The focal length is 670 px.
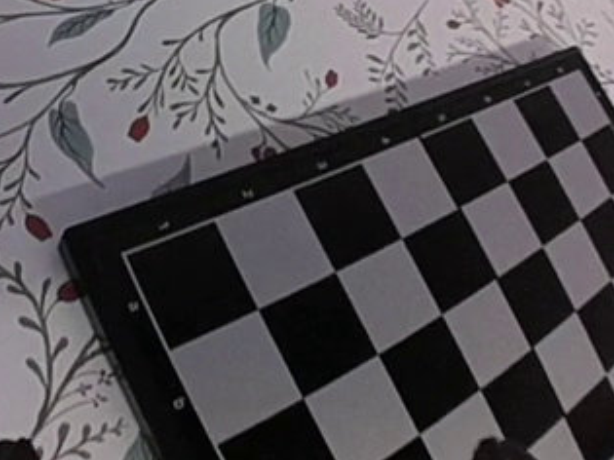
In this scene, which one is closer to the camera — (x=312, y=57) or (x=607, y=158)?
(x=312, y=57)

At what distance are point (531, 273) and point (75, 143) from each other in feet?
0.603

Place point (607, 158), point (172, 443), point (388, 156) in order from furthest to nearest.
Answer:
point (607, 158) > point (388, 156) > point (172, 443)

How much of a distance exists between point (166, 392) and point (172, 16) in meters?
0.146

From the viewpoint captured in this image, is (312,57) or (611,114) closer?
(312,57)

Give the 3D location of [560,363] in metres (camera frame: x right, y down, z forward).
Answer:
(0.103, 0.056, 0.256)

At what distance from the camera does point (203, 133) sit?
239mm

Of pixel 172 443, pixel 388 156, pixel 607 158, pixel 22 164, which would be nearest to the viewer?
pixel 172 443

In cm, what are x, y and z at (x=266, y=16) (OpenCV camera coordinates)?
(-1.7, -9.0, 26.9)

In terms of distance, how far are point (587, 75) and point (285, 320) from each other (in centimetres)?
22.5

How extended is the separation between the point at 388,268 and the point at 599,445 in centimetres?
12.2

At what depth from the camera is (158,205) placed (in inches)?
8.13

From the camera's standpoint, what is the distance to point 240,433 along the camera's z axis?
19.4 centimetres

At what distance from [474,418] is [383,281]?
0.200ft

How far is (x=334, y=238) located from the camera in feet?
0.752

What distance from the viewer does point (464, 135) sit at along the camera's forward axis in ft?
0.894

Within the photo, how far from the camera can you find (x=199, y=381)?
0.635 ft

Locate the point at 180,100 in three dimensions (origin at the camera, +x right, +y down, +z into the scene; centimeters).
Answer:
(-4.7, -4.8, 23.9)

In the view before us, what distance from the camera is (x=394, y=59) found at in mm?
292

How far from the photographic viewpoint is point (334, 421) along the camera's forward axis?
20.8cm

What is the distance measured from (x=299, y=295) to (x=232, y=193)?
0.131 feet

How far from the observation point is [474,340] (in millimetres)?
241

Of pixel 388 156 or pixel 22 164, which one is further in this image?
pixel 388 156
